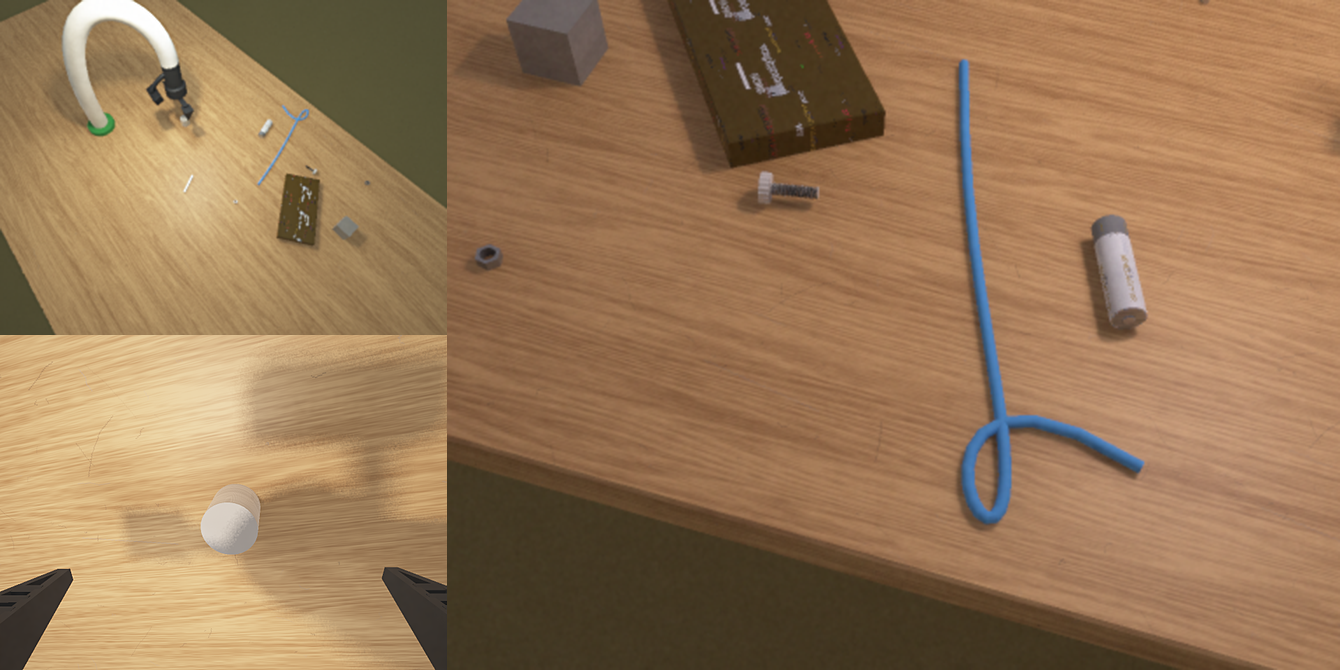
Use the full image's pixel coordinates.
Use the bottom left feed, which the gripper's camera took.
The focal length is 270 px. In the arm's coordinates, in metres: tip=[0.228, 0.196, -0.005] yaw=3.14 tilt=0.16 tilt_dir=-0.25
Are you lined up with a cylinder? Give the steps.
Cylinder: at (232, 520)
Where the gripper would land: (239, 521)
Offset right in the image ≈ -0.004 m
Offset up in the image ≈ 0.001 m
Image right, in the arm's axes = (cos(yaw), sin(yaw)) = (cos(3.14), sin(3.14)) = (-1.000, 0.002)
Image up, in the arm's axes = (-sin(yaw), cos(yaw)) = (-0.002, -1.000)
Move = offset right * image right + offset up * image up = -0.004 * (-1.000, 0.002) + 0.001 * (-0.002, -1.000) = (0.004, -0.001) m
New position = tip + move = (0.228, 0.196) + (0.004, -0.001) = (0.232, 0.195) m
Distance to move = sqrt(0.004^2 + (-0.001)^2) = 0.004 m
Lined up (within 0.02 m)? 0.004 < 0.02, so yes
